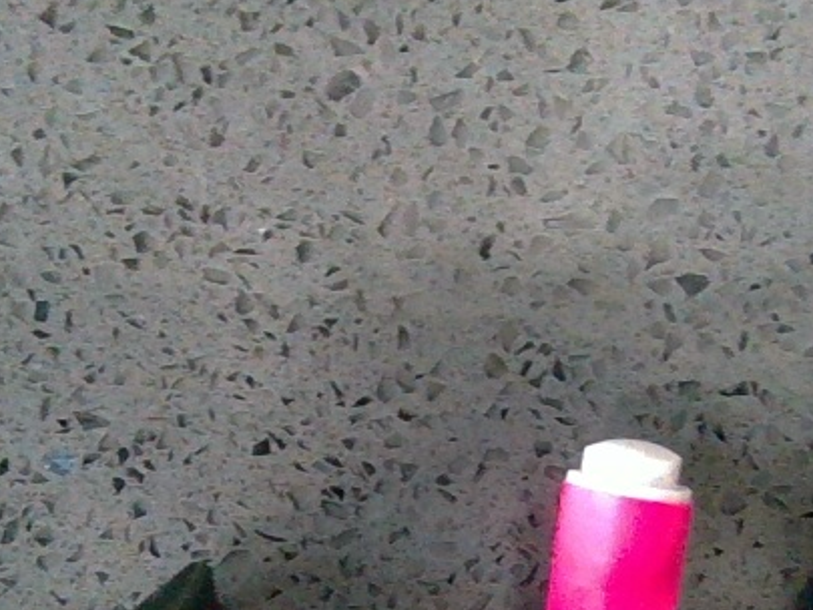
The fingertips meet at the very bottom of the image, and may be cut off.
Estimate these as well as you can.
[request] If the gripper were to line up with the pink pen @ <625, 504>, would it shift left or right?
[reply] right
